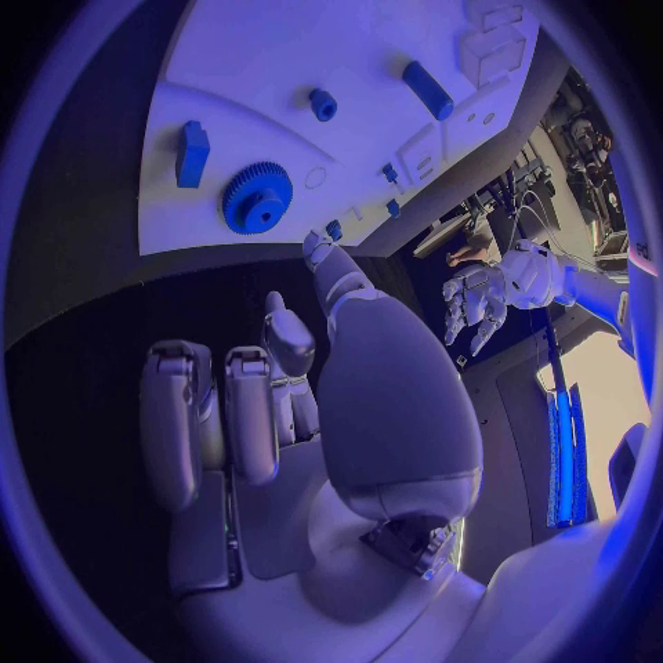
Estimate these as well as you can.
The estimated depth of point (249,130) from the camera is 8.4 centimeters.
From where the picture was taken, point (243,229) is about 14.1 centimeters away.
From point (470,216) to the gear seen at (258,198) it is 174.2 centimeters.
